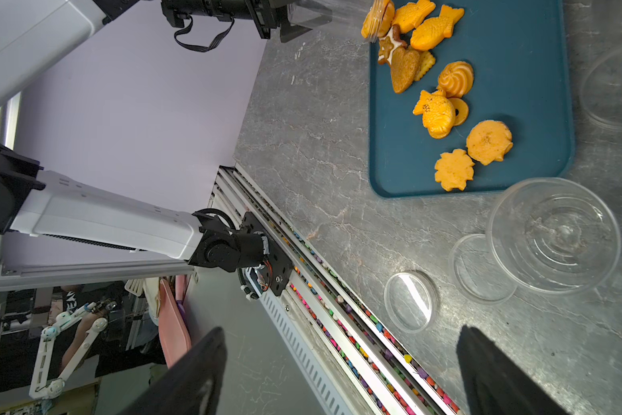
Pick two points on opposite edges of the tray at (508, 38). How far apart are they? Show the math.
Actual size ≈ 23.5 cm
Edge pixels: (370, 78), (568, 78)
Apparent size = 568 − 370 = 198 px
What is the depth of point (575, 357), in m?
0.226
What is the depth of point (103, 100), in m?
0.534
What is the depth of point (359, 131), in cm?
41.7
